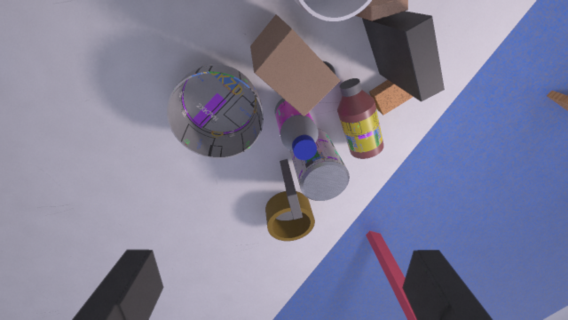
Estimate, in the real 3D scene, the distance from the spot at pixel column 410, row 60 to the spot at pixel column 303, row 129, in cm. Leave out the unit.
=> 14.3
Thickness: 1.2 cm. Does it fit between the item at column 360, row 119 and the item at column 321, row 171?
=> Yes.
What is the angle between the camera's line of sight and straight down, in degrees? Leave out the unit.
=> 35
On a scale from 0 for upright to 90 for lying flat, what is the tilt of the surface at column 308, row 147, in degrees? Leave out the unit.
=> 90
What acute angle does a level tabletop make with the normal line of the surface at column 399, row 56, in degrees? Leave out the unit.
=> 0
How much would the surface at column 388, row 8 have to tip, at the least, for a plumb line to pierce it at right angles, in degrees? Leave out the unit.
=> 0
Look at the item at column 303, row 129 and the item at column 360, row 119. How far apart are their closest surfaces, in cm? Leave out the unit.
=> 4.5
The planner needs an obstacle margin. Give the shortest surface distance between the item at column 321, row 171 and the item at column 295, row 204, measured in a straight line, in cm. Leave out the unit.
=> 1.0
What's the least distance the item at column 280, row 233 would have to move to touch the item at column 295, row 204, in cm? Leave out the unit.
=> 2.2
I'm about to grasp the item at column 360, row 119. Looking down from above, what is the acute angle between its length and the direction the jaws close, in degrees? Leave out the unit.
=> 67
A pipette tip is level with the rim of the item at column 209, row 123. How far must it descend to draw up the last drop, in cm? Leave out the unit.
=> 6.5
